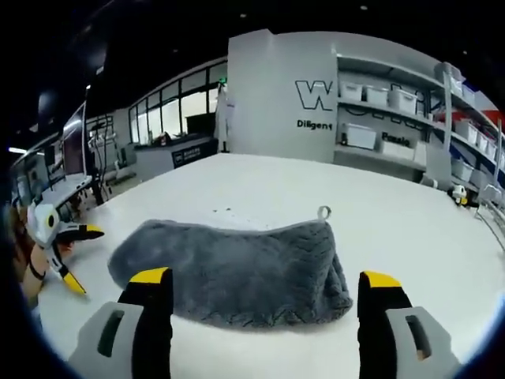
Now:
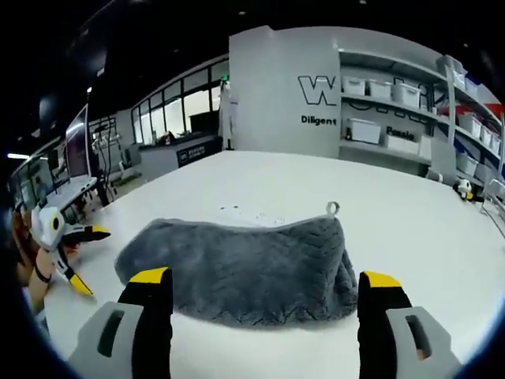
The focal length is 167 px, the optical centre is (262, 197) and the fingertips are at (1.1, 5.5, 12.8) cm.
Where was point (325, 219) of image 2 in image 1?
[316, 224]
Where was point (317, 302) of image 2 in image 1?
[306, 305]
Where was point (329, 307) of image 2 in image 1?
[318, 310]
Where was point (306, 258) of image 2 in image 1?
[296, 261]
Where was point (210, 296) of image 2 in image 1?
[200, 297]
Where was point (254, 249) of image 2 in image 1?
[245, 251]
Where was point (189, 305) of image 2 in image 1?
[180, 305]
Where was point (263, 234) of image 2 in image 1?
[255, 238]
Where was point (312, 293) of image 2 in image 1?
[302, 296]
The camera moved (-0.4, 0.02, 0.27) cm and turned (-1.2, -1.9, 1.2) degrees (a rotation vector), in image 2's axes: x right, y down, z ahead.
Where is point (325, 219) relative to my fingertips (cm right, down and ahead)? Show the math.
Match in image 1: (316, 224)
Lens distortion: small
With the camera's turn undone = (316, 224) rotated by (1.2, 1.9, -1.2) degrees = (323, 220)
Shift in x = 323 - 325 = -2 px, too small to triangulate
Estimated depth ~ 23.8 cm
Right of the camera ~ 9.5 cm
Down from the camera ~ 3.4 cm
Offset = (right, down, depth) - fingertips = (9.5, 3.4, 23.8) - (1.1, 5.5, 12.8) = (8.4, -2.1, 11.0) cm
Is that point where the fingertips would close? no
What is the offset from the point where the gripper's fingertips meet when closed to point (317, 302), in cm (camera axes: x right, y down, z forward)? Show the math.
Match in image 1: (306, 305)
Lens distortion: too large to triangulate
Estimated depth ~ 14.3 cm
Right of the camera ~ 5.8 cm
Down from the camera ~ 11.0 cm
Offset = (right, down, depth) - fingertips = (5.8, 11.0, 14.3) - (1.1, 5.5, 12.8) = (4.7, 5.5, 1.5) cm
Is that point where the fingertips would close? no
